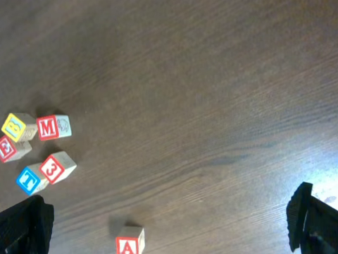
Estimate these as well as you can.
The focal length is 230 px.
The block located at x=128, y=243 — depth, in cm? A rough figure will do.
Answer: About 29cm.
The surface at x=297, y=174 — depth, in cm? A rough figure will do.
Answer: About 29cm.
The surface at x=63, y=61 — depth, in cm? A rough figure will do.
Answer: About 33cm.
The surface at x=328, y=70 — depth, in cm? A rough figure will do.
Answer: About 28cm.
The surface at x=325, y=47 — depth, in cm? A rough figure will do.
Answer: About 28cm.
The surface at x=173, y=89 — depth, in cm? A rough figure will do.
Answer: About 30cm.
